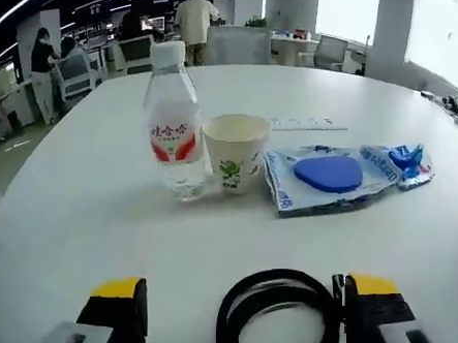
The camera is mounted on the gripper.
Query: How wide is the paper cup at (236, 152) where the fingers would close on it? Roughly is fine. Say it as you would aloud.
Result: fifty-eight millimetres
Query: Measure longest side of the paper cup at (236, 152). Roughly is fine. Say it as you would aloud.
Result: ninety-six millimetres
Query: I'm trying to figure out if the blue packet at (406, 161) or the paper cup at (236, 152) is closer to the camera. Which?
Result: the paper cup
